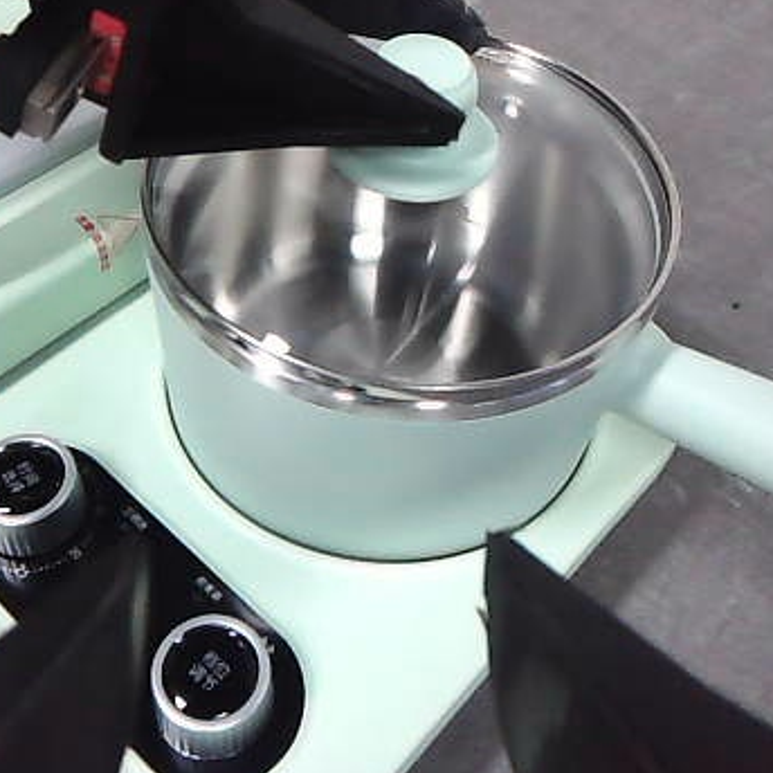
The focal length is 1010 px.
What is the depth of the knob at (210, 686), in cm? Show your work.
Physical span: about 3.2 cm
Opposite edges: (153, 686), (270, 686)
Span in the image = 270 - 153 = 117 px
Depth = focal length * physical span / span in the image = 1010 * 3.2 / 117 = 27.6 cm
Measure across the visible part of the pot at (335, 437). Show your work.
Physical span: about 14.6 cm
Opposite edges: (526, 51), (544, 505)
Span in the image = sqrt((544 - 526)^2 + (505 - 51)^2) = 454 px
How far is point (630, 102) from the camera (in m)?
0.57
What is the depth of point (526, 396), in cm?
26.5
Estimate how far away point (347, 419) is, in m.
0.27
